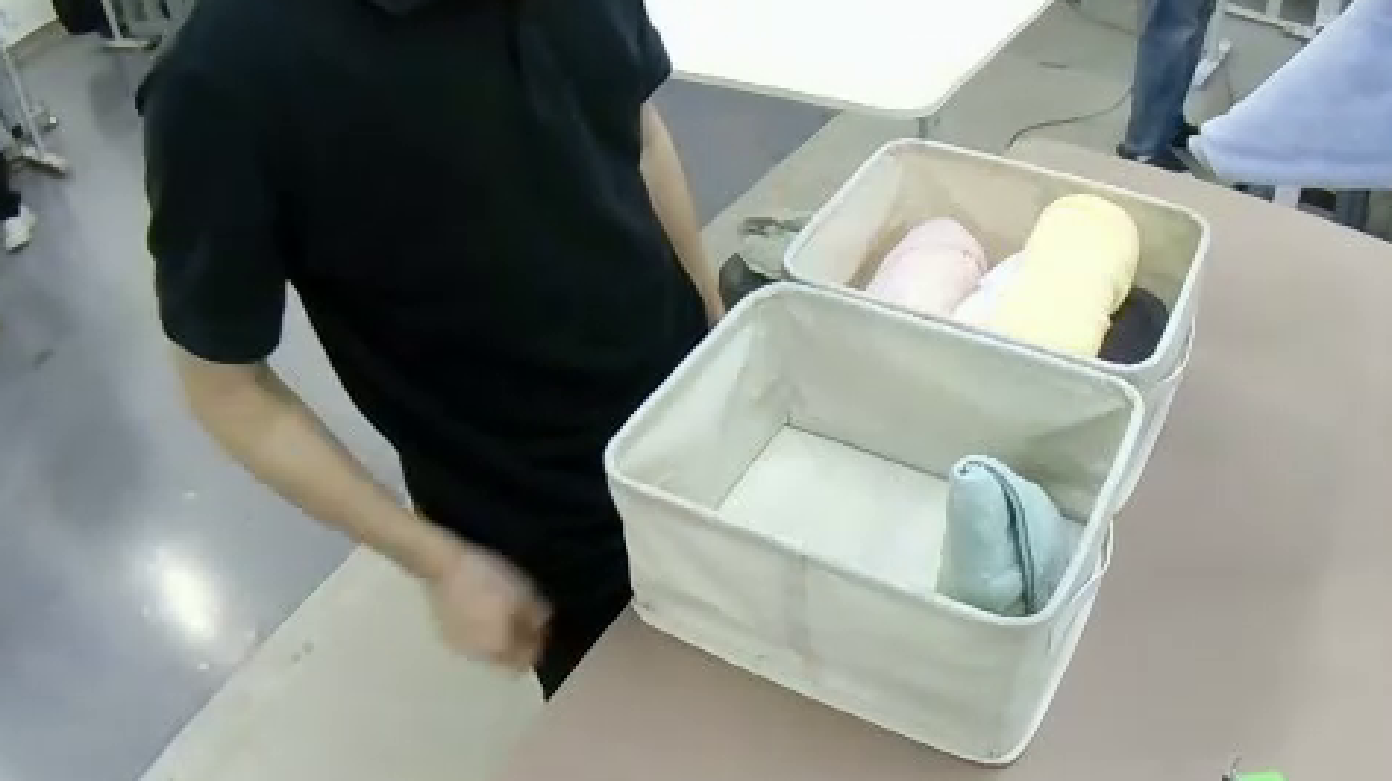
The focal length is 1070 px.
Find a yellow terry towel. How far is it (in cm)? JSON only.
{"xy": [1058, 303], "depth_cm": 71.6}
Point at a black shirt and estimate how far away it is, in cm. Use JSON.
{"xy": [397, 133], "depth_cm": 56.6}
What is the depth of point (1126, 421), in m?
0.67
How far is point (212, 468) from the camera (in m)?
2.10
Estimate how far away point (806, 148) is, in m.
2.69
